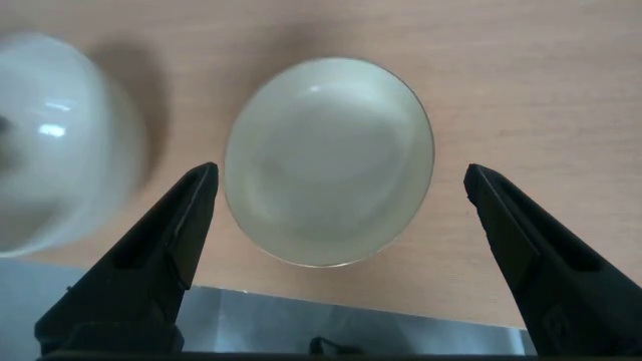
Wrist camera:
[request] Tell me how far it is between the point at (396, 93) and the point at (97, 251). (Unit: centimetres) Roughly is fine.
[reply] 32
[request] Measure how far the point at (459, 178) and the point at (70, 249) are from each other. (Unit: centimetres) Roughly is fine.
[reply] 38
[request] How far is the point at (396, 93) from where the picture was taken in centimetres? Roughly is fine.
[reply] 22
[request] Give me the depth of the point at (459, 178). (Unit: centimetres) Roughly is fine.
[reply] 24
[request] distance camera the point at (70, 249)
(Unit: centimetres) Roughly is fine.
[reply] 33
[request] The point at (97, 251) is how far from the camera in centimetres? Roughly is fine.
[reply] 33
